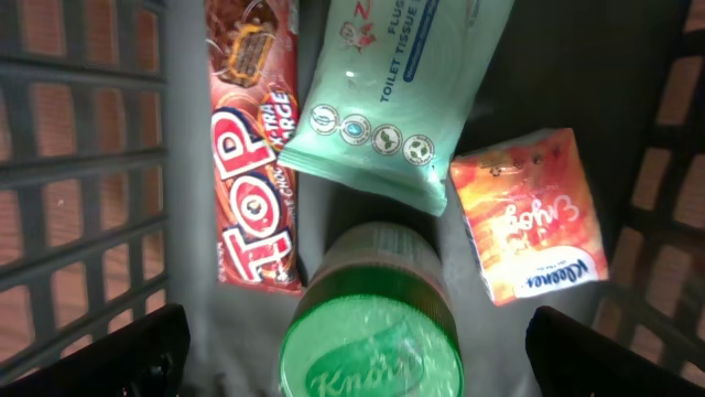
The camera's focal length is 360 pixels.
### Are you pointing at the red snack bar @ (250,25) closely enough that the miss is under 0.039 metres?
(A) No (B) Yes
(A) No

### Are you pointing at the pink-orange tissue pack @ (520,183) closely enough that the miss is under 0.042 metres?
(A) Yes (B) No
(B) No

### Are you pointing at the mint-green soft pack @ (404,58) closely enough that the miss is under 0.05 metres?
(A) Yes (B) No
(B) No

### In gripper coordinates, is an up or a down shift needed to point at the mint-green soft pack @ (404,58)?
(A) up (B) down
(A) up

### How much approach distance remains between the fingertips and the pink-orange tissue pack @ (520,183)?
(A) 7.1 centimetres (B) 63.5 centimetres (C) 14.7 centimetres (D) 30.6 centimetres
(A) 7.1 centimetres

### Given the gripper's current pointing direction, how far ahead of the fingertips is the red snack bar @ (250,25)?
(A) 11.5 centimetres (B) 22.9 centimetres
(A) 11.5 centimetres

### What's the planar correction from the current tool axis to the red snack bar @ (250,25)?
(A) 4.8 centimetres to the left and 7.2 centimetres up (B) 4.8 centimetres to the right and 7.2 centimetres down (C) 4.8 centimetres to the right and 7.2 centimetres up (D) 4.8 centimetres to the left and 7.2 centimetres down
(A) 4.8 centimetres to the left and 7.2 centimetres up

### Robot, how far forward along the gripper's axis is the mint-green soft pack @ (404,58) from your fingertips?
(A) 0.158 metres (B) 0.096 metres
(B) 0.096 metres

